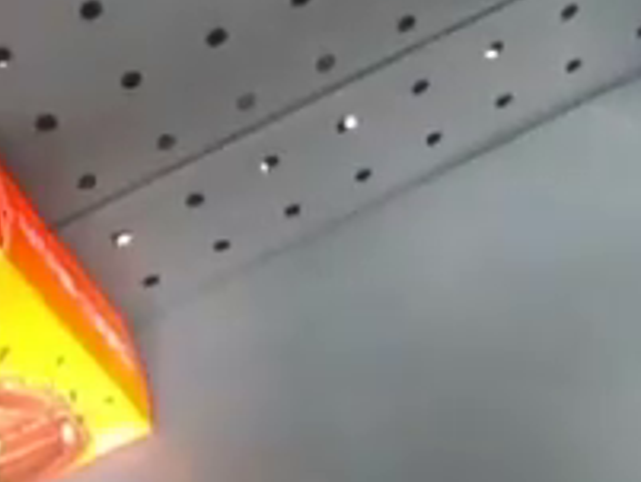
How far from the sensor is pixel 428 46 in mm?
303

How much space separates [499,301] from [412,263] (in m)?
0.030

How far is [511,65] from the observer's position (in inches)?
12.67

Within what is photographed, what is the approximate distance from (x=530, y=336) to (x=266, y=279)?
8.5 centimetres

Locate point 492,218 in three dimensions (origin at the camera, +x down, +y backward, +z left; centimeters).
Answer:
(-0.7, -33.1, -5.4)

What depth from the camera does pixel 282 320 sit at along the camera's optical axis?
1.075ft

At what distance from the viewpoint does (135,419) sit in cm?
30.3

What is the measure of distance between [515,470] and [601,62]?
0.134 metres

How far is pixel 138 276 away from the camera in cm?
32.3

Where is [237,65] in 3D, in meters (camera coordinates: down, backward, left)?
(-0.047, -0.281, 0.022)

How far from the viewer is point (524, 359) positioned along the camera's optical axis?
0.302 metres

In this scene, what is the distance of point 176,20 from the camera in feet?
0.864

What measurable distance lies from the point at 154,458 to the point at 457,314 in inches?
3.91

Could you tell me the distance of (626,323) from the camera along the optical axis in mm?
301

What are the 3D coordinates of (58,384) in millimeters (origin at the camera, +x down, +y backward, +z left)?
(38, -276, 69)

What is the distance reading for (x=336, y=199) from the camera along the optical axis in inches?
13.14

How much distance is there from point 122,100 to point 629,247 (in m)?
0.154

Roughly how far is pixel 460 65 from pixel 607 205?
62 millimetres
